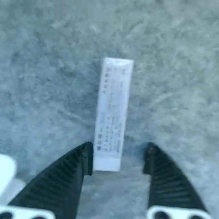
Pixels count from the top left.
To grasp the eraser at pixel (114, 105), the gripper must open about 1.8 cm.
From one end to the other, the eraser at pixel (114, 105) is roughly 6.8 cm.
